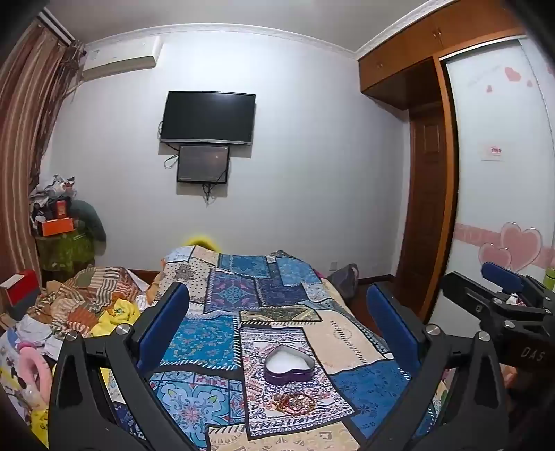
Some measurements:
Operator: At what distance from the camera does the point at (278, 51) appear? Reply in plain English.
Robot: Close to 5.0 ft.
Operator: The point at (332, 361) is it farther from camera than the point at (331, 267)?
Robot: Nope.
Operator: Find the distance between the point at (358, 197) and the camera. Reply in plain English.
Robot: 6.4 ft or so.
Operator: Is the point at (413, 336) nearer to the camera than the point at (256, 201), or the other way round? Reply in plain English.
Robot: the point at (413, 336)
Operator: Quick one: depth of the point at (382, 196)? Reply in plain English.
Robot: I'd estimate 6.7 ft.
Operator: Could you work out the distance between the point at (358, 197) and the point at (332, 361)? Reply in plain English.
Robot: approx 5.9 ft
